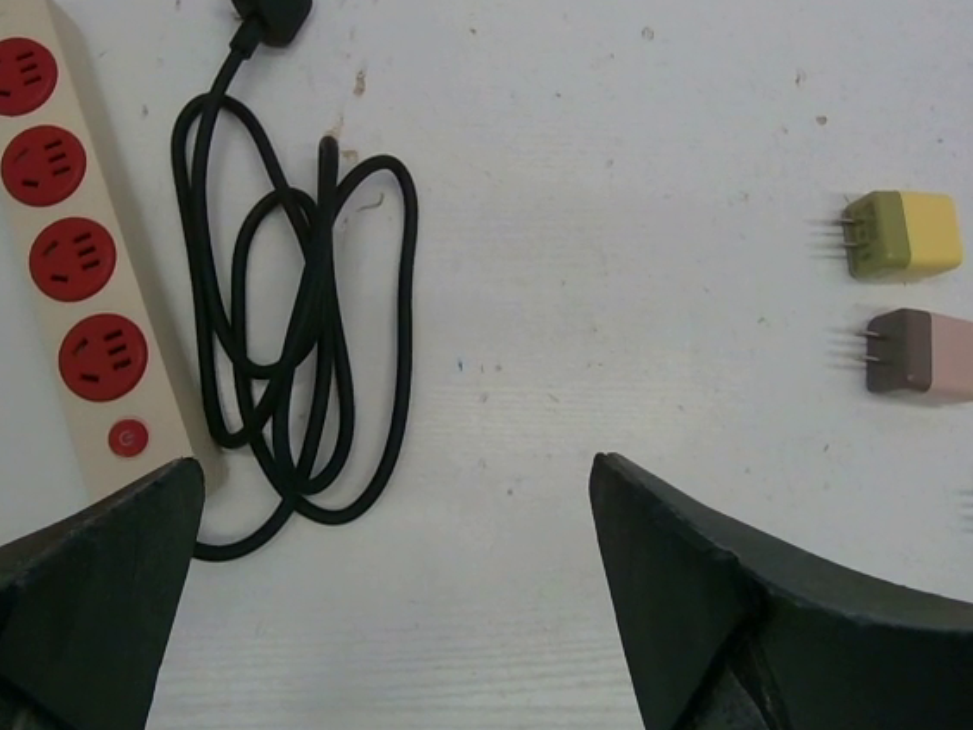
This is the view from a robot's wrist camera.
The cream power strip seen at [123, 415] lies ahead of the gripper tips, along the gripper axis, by 8 centimetres.
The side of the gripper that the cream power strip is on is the left.
